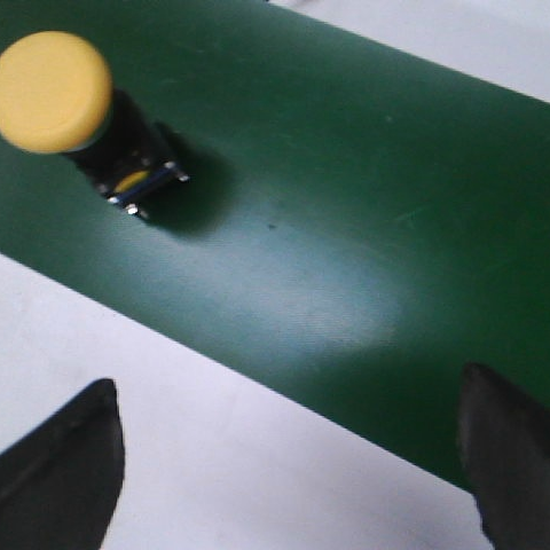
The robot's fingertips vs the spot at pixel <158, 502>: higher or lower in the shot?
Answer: higher
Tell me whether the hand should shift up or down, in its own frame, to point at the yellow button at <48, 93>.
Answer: up
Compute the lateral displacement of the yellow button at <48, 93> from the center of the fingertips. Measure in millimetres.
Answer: 70 mm left
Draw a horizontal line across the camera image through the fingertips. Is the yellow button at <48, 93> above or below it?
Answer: above
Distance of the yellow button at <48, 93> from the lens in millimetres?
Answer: 160 mm
